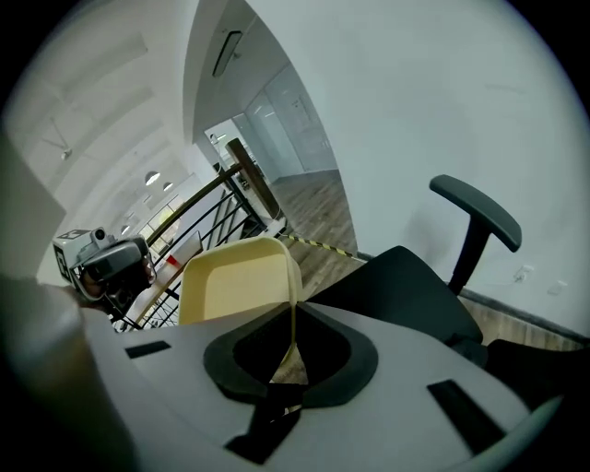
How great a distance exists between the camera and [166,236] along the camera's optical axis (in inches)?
224.44

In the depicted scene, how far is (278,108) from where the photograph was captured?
248.0 centimetres

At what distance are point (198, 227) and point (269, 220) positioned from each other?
1672 millimetres

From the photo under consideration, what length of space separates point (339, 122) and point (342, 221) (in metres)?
1.169

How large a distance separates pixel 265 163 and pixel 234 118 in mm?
1641

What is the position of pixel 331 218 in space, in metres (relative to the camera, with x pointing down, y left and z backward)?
(-0.212, -0.480, -1.678)

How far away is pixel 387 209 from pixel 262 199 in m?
1.471

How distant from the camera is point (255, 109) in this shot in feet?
9.310

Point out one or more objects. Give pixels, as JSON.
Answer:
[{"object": "dish", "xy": [238, 279]}]

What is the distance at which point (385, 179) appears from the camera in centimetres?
52.9

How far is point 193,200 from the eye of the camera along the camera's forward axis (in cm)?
124.5

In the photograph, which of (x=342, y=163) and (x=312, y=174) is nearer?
(x=342, y=163)

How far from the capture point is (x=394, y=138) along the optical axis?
0.386m

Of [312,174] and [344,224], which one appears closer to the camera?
[344,224]

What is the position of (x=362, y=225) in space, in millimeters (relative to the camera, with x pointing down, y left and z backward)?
(-63, -451, -840)

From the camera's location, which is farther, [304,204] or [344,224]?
[304,204]

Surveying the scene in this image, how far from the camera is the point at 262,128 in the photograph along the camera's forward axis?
3.270m

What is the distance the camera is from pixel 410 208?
52.6cm
